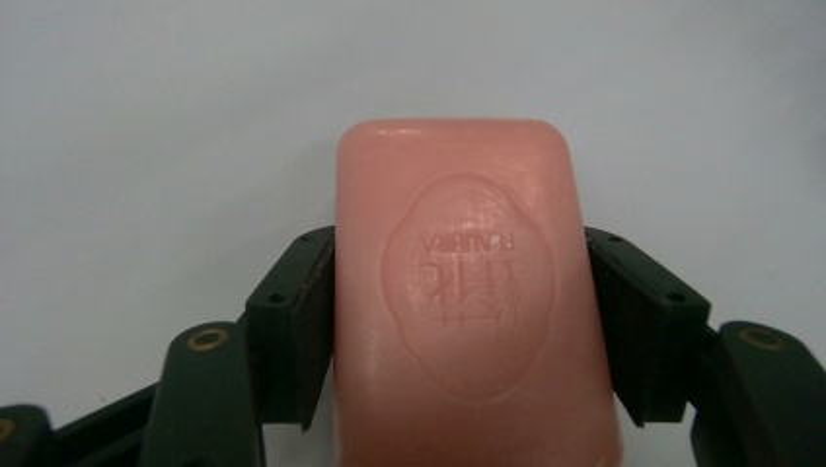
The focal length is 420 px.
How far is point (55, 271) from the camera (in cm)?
10.7
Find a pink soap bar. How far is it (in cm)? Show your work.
Location: (474, 382)
Opposite edges: (337, 293), (593, 293)
Apparent span = 593 - 337 = 256 px
Physical span ≈ 4.8 cm
Depth = focal length × physical span / apparent span = 420 × 4.8 / 256 = 7.9 cm
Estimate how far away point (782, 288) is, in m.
0.112
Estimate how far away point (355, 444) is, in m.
0.070
